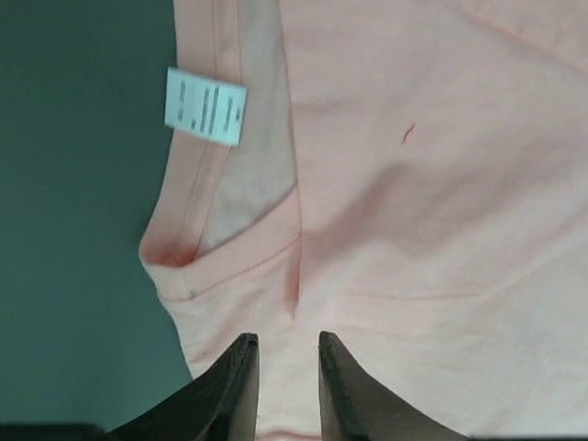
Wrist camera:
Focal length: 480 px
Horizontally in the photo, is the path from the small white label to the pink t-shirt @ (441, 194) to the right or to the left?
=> right
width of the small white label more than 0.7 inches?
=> yes
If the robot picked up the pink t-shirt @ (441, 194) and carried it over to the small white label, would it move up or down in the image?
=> up
